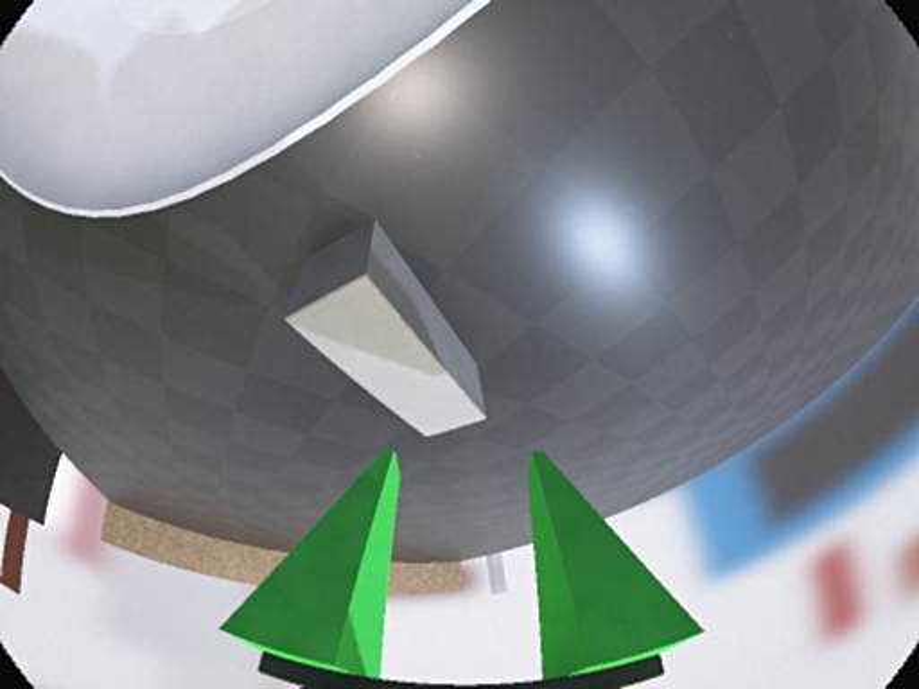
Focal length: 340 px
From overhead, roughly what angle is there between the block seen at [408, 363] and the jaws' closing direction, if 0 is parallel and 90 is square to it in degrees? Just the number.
67

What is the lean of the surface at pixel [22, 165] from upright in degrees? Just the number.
11

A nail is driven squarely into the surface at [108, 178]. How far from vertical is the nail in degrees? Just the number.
65

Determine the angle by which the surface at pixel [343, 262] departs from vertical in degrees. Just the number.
0

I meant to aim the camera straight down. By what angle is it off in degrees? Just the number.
49

